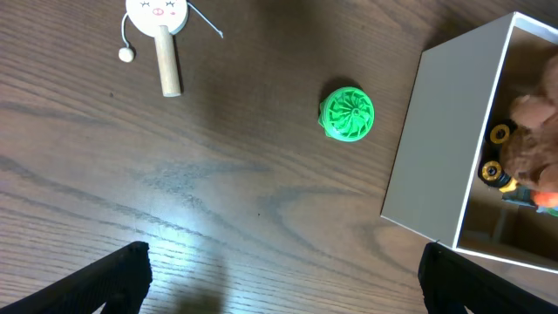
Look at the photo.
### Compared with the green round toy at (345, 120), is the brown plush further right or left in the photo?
Right.

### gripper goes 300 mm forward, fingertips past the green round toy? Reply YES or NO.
YES.

